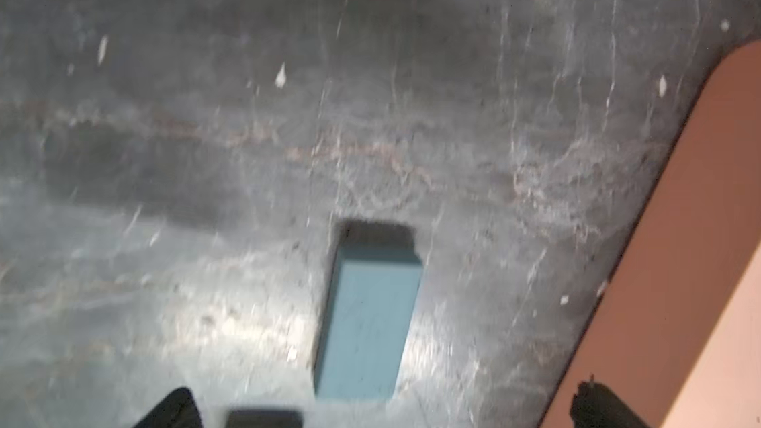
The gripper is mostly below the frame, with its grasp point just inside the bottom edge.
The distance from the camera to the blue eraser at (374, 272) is 12 cm.
